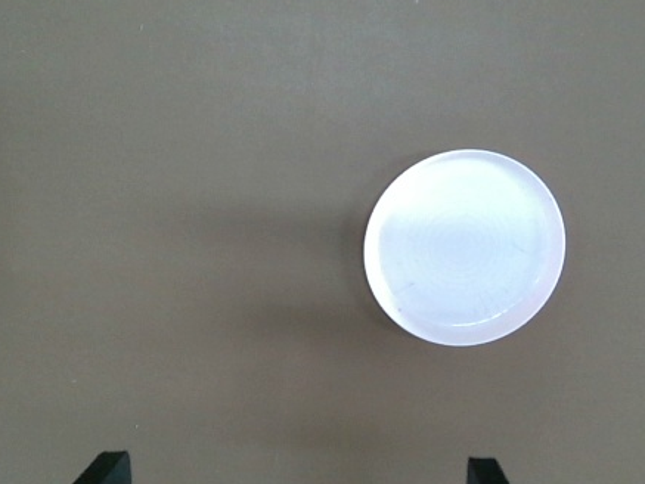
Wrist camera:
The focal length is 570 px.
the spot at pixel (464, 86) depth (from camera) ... 0.512 metres
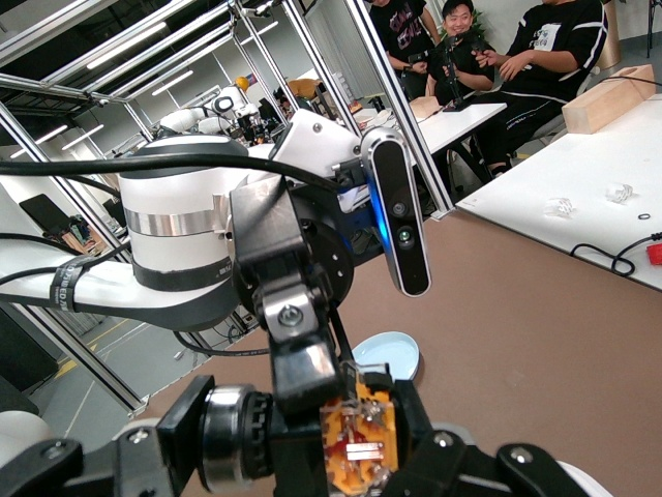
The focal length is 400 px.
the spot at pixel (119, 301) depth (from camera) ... 0.379 metres
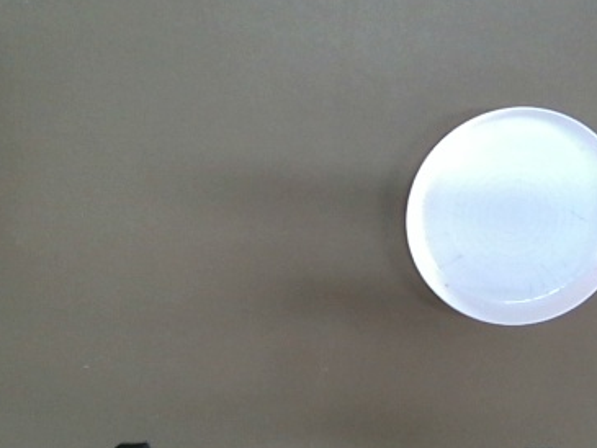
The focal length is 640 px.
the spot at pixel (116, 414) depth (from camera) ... 0.606 metres
